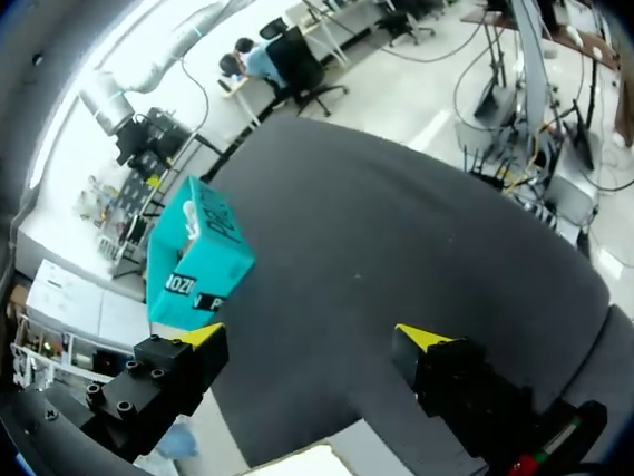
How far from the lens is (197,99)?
2.355 meters

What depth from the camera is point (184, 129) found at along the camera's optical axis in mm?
2188

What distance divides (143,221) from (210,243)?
231.2 cm

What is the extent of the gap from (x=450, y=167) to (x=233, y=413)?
65.2cm

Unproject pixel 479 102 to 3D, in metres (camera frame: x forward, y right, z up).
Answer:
(0.794, 0.794, 0.657)

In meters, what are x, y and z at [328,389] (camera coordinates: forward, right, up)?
(0.313, 0.019, -0.237)

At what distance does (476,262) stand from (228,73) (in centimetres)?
314.3

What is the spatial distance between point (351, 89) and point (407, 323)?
2.526 m

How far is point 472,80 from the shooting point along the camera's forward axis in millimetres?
1313

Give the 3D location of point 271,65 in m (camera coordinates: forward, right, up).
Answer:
(1.726, -0.413, 1.604)

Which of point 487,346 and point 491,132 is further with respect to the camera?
point 491,132

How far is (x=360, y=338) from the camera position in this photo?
326 millimetres

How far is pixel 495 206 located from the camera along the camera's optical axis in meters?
0.284

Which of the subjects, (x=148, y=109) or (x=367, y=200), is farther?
(x=148, y=109)

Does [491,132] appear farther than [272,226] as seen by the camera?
Yes

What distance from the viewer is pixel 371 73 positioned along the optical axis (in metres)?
2.118

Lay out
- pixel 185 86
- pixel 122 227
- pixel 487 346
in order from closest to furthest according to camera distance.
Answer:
pixel 487 346 → pixel 185 86 → pixel 122 227

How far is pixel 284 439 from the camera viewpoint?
30.0 centimetres

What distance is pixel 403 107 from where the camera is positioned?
1.604 metres

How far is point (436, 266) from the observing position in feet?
1.010

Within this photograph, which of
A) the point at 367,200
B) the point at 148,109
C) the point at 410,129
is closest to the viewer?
the point at 367,200

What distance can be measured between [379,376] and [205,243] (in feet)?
1.281

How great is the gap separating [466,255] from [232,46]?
3.374 metres
